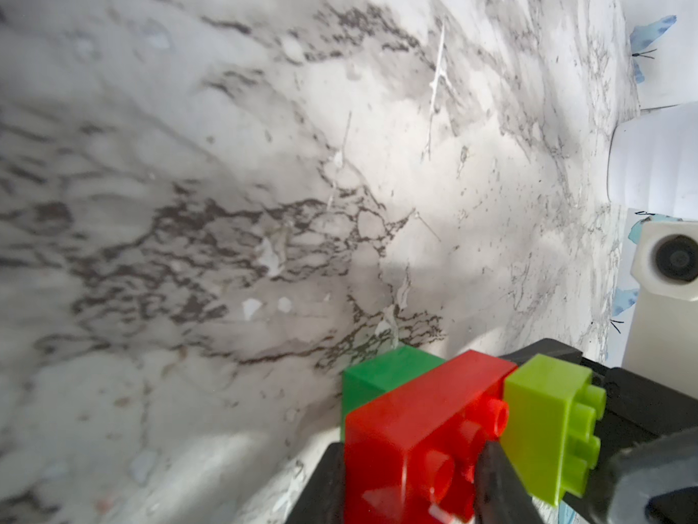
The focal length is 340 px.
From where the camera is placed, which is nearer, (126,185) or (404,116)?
(126,185)

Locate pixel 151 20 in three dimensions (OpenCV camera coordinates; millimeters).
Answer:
(-35, -41, 70)

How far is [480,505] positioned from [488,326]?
0.121 metres

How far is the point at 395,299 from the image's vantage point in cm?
12.5

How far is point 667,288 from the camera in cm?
11.9

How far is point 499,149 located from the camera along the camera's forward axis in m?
0.167

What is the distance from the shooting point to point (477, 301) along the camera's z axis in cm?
17.0

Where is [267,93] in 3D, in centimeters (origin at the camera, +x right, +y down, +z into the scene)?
(-1.8, -3.7, 8.5)

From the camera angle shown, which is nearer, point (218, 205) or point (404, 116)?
point (218, 205)

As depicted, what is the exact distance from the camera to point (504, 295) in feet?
0.631

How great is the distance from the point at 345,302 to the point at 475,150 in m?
0.094

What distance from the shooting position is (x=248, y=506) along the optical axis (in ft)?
0.311

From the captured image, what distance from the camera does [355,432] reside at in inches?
3.04

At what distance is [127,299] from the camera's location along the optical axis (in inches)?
2.87

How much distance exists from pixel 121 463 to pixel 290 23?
0.317 feet

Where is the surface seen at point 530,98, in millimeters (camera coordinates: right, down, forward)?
(105, -88, 183)

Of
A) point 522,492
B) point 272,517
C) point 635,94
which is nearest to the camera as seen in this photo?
point 522,492

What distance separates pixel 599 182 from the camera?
1.097 ft

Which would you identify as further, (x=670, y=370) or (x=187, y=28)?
(x=670, y=370)

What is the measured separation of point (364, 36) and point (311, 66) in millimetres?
23

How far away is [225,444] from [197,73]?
0.256 ft

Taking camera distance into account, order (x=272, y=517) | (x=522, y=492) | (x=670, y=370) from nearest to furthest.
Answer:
(x=522, y=492) → (x=272, y=517) → (x=670, y=370)

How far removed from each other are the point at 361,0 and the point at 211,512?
13.2cm
